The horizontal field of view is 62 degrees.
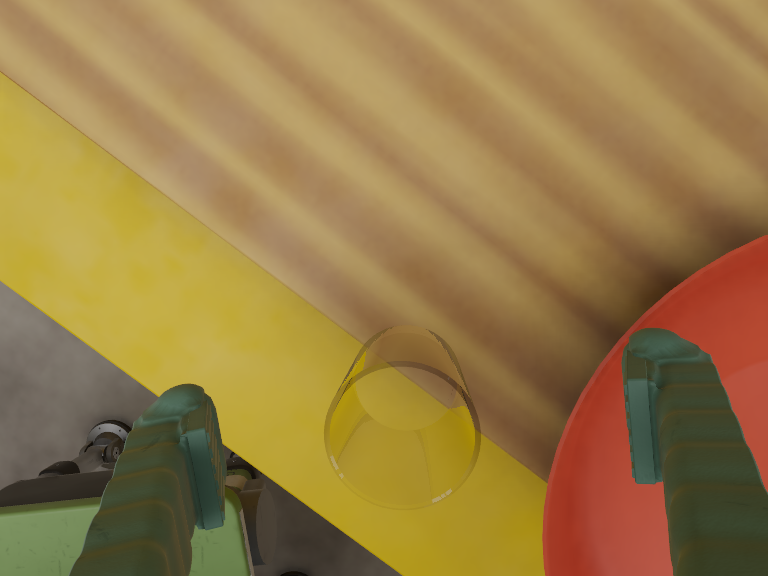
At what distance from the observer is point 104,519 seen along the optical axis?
145 mm

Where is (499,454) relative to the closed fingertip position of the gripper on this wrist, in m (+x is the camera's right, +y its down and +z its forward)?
(0.058, 0.057, 0.158)

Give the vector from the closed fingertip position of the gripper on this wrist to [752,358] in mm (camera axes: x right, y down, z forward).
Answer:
(162, -11, 72)

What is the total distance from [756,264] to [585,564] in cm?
15.7

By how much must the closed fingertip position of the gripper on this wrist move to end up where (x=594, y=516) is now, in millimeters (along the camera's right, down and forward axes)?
(88, 65, 76)

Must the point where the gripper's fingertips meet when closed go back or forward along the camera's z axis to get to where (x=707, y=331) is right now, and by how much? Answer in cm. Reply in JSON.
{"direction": "forward", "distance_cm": 6.3}

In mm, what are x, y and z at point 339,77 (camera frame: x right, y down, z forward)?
(-21, -99, 300)

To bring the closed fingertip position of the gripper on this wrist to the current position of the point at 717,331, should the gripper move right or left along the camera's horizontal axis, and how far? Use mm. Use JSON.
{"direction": "right", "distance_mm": 141}

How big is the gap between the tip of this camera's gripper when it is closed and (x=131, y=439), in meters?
0.10

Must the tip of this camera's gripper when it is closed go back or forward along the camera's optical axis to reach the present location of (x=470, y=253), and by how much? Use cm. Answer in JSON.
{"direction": "forward", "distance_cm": 8.0}

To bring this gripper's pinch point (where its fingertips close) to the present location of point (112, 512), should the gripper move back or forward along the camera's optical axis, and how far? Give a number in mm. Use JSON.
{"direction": "back", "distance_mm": 81}

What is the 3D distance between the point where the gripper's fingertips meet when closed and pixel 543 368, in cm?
10.9

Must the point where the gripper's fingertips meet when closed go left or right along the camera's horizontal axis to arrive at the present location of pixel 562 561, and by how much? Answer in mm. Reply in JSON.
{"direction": "right", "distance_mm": 66}

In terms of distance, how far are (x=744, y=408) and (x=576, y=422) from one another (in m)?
0.10

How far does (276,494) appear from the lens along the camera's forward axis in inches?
49.77

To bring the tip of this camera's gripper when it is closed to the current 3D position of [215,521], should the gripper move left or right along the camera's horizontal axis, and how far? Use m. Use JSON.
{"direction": "left", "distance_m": 0.064}

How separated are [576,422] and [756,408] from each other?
0.362 ft

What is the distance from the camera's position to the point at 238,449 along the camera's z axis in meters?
0.40

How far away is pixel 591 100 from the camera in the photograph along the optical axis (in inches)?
11.61

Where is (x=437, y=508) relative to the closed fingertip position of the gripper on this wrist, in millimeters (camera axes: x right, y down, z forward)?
(21, 93, 166)
